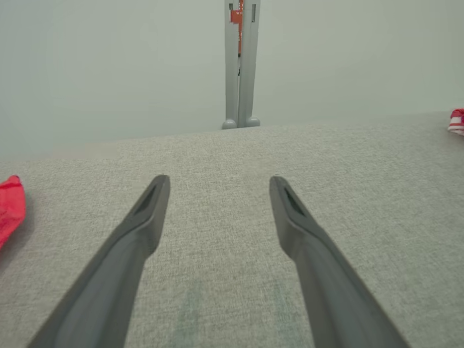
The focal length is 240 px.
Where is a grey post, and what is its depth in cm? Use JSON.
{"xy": [245, 64], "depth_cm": 57.7}
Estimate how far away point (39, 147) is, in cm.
59.6
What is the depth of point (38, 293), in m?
0.142
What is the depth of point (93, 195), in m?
0.214
